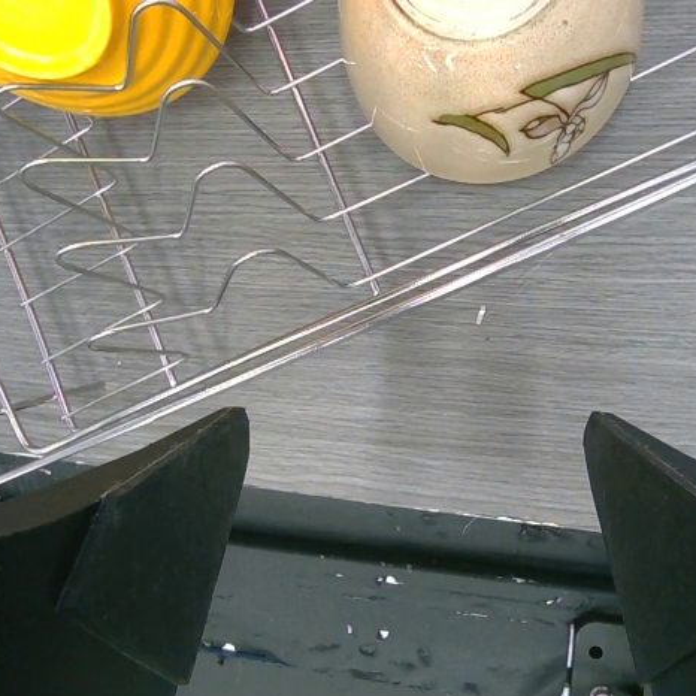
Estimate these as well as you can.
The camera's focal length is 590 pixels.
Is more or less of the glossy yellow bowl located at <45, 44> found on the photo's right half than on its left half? less
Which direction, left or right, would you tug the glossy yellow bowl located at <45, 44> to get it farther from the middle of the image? left
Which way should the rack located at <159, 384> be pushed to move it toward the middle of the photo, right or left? right
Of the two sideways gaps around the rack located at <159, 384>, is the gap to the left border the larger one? no
